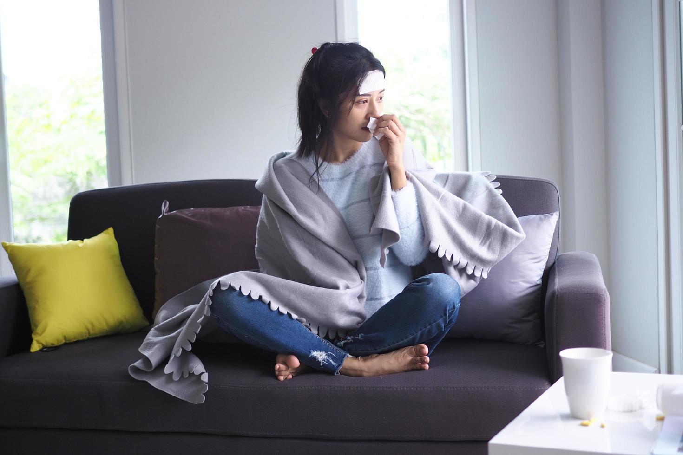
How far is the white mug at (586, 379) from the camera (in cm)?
89.2
